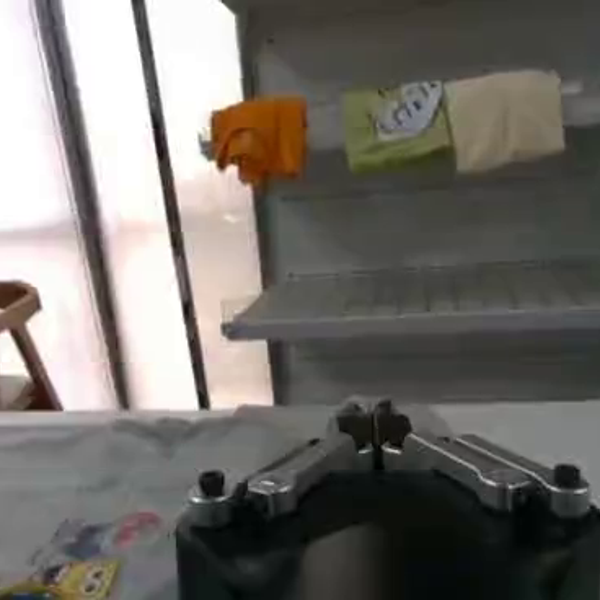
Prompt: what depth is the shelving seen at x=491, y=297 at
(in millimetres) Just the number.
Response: 1089

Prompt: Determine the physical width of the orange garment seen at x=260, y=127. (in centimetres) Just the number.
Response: 18.0

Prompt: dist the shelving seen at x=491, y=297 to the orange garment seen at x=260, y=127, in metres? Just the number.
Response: 0.560

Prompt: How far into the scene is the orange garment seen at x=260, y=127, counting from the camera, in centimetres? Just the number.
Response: 96.5

